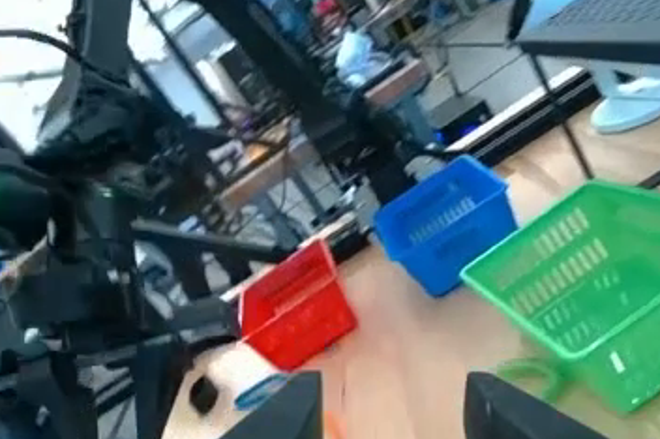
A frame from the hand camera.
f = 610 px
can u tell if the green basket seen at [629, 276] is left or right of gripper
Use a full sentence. Compared with the jaws, the green basket is off to the right.
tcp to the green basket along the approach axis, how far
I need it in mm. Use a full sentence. For the fingertips to be even with the green basket, the arm must advance 278 millimeters.
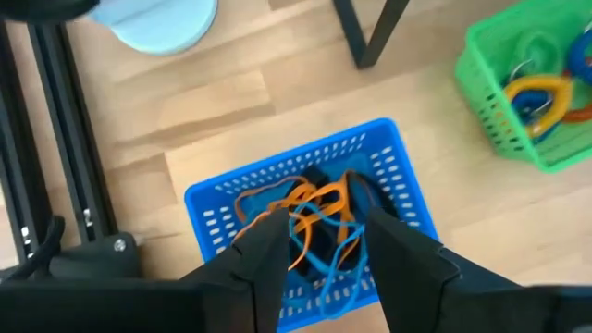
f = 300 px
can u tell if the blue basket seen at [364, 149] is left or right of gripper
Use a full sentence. Compared with the jaws, the blue basket seen at [364, 149] is off to the right.
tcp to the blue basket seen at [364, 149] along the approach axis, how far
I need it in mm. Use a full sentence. For the fingertips to be even with the blue basket seen at [364, 149], the arm must advance 142 millimeters.
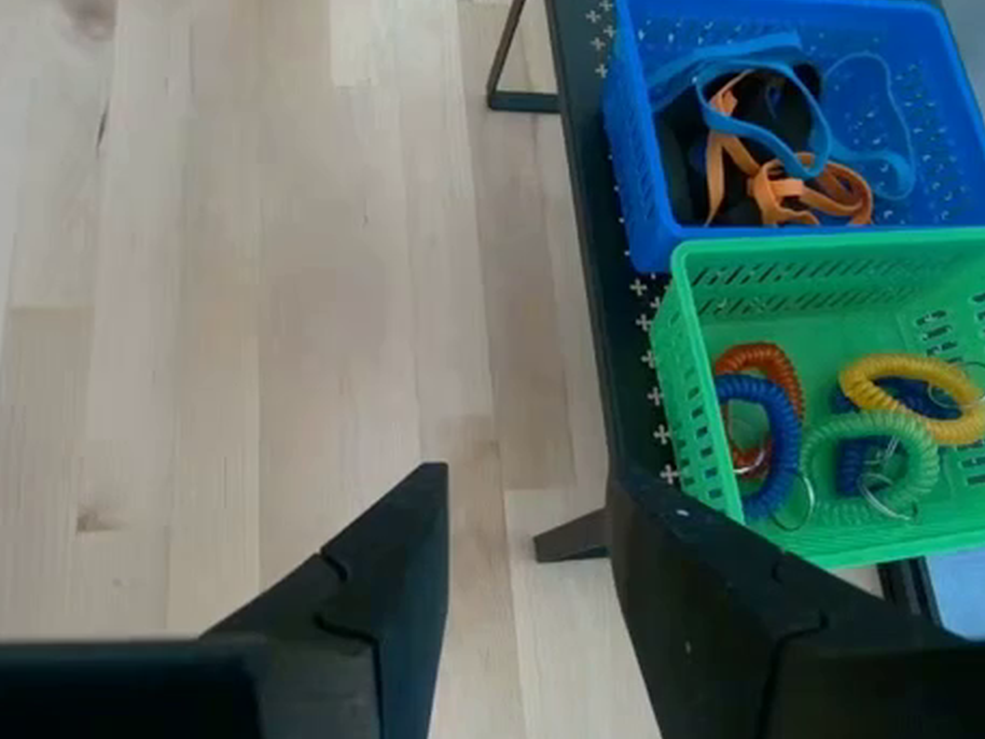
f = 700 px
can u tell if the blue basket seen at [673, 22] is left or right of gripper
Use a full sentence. Compared with the jaws, the blue basket seen at [673, 22] is off to the right.
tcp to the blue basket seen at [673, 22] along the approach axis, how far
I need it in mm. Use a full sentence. For the fingertips to be even with the blue basket seen at [673, 22], the arm must advance 229 millimeters.
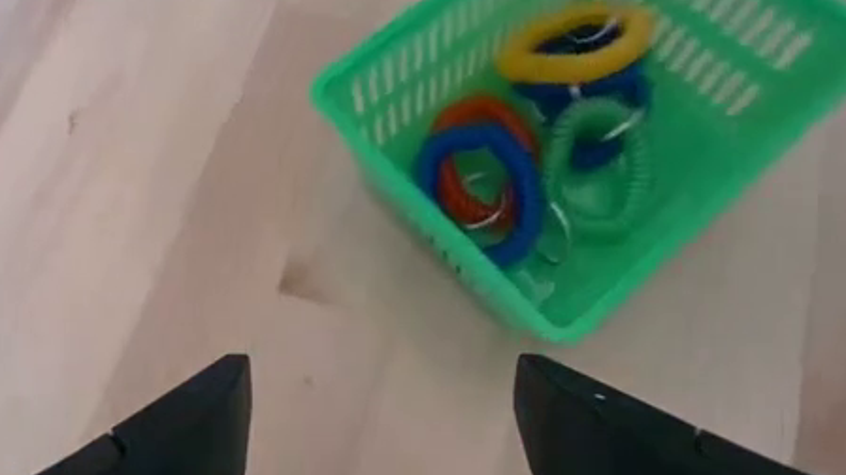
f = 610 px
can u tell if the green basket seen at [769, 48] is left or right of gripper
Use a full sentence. Compared with the jaws, the green basket is off to the right.
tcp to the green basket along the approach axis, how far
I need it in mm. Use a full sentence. For the fingertips to be even with the green basket, the arm must advance 129 millimeters.
